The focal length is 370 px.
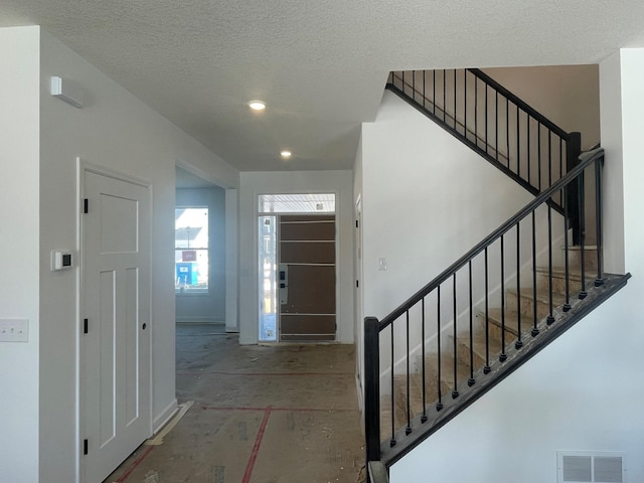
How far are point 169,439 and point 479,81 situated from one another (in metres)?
4.35

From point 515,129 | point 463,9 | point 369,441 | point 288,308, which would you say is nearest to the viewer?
point 463,9

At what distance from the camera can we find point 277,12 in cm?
175

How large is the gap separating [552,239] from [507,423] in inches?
75.3

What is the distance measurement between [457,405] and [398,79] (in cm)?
289

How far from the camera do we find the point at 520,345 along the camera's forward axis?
219cm

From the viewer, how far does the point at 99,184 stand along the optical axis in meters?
2.36

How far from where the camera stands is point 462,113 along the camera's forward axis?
3723 millimetres

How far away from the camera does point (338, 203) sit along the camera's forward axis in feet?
18.6

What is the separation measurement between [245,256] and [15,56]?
403 centimetres

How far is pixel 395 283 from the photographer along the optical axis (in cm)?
335

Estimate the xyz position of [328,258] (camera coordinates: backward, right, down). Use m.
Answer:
(-5.79, 0.10, 0.26)

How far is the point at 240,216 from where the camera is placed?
5.76 metres

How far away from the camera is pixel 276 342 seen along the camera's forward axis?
5.75 m

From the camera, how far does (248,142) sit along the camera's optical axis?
13.2 ft

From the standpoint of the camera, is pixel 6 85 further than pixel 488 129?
No

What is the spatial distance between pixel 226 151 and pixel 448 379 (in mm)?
3377

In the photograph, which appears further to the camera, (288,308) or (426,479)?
(288,308)

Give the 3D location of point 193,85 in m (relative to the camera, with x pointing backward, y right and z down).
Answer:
(-2.53, -0.87, -1.06)

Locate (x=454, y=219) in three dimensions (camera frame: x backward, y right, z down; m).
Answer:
(-3.37, 1.20, -0.20)

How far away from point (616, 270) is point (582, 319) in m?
0.42

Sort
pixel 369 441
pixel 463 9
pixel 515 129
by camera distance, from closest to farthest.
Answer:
pixel 463 9
pixel 369 441
pixel 515 129

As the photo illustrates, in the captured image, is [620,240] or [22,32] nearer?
[22,32]
